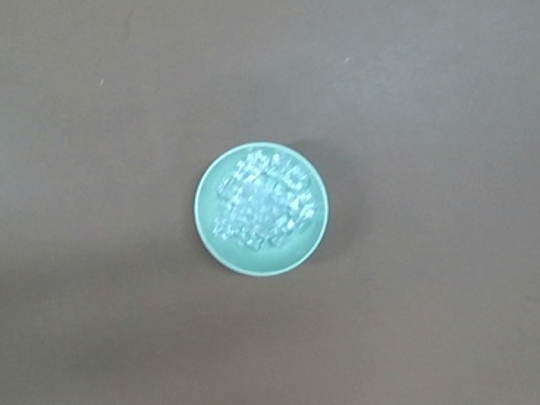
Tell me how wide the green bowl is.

Around 13.8 centimeters.

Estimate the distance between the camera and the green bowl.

Around 60.1 centimeters.

